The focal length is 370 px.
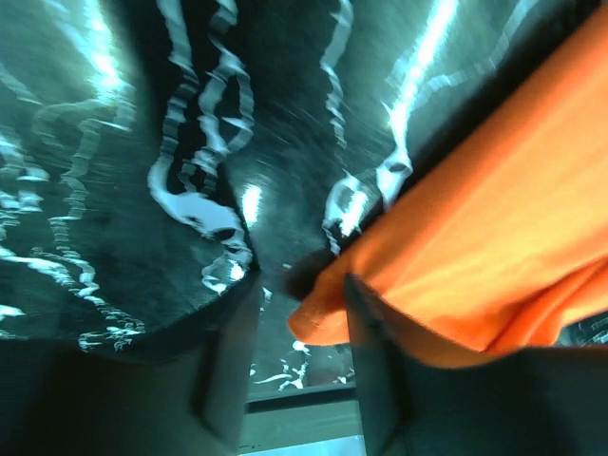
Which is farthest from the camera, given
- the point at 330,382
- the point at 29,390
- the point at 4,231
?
the point at 330,382

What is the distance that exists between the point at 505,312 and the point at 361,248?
11.4 cm

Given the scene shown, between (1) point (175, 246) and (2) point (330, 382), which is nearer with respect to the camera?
(1) point (175, 246)

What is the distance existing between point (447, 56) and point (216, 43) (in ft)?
0.187

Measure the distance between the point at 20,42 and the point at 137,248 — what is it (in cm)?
6.6

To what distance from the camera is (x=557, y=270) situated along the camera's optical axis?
0.175m

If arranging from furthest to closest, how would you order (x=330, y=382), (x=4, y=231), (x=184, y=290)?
(x=330, y=382) > (x=184, y=290) > (x=4, y=231)

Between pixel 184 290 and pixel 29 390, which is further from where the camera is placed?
pixel 184 290

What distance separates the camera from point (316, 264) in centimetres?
15.1

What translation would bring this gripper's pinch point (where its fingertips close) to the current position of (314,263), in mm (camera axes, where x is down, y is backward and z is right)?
(-6, -1, 6)

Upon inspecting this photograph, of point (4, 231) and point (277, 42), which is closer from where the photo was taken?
point (277, 42)

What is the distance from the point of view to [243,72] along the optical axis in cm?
8.6

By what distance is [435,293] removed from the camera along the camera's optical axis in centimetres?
16.8

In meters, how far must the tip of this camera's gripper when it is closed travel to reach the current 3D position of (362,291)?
0.038

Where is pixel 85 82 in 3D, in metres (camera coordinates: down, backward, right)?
(-0.033, -0.080, -0.048)

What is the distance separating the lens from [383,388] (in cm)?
6.8

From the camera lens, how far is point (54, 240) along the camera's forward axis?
113mm

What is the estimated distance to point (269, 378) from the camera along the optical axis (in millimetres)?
237

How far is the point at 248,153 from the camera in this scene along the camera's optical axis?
0.339 ft

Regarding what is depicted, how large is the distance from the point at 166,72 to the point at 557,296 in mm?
208

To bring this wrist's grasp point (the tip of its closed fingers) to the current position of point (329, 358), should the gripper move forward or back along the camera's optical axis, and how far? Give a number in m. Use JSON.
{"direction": "forward", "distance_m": 0.082}

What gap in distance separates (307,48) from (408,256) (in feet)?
0.261

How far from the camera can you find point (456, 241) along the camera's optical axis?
0.462 ft

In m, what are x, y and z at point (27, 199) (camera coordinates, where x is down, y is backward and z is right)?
(-0.009, -0.100, -0.076)

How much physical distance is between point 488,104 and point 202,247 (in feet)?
0.332

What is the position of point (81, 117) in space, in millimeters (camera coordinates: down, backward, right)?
(-27, -86, -53)

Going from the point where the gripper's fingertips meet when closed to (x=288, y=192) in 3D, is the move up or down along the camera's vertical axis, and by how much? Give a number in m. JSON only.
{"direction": "up", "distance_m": 0.032}
